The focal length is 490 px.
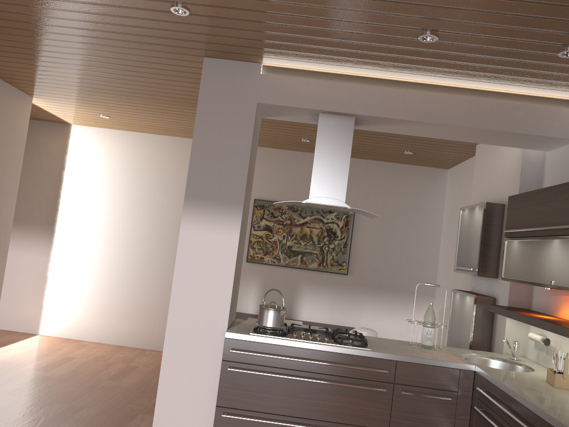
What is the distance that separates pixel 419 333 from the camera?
19.9 ft

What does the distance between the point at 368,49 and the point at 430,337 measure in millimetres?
1980

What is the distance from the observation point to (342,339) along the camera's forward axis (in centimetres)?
321

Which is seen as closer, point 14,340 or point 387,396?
point 387,396

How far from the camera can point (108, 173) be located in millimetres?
6314

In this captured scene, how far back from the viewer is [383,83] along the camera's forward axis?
3338mm

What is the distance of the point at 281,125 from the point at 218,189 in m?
1.93

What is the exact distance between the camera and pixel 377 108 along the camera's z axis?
10.8 feet

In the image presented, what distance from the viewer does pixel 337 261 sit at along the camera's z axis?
6.14 metres

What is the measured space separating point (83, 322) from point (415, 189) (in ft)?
14.7

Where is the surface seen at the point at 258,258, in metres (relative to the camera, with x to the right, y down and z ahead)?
(-0.33, 0.56, 6.17)

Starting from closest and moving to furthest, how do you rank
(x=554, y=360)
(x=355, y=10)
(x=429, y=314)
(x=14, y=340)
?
(x=355, y=10), (x=554, y=360), (x=429, y=314), (x=14, y=340)

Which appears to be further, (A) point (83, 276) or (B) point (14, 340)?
(A) point (83, 276)

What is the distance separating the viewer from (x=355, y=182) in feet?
20.4

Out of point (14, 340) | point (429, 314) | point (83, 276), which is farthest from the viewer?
point (83, 276)

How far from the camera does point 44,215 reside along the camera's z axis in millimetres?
6299

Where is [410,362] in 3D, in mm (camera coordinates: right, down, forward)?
(797, 937, 3105)

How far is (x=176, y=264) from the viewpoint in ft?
10.7

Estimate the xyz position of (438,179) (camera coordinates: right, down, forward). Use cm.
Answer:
(194, -42, 619)

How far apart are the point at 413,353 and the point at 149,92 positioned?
3085mm

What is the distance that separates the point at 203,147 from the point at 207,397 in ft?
5.38

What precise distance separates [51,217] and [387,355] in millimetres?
4892

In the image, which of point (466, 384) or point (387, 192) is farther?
point (387, 192)
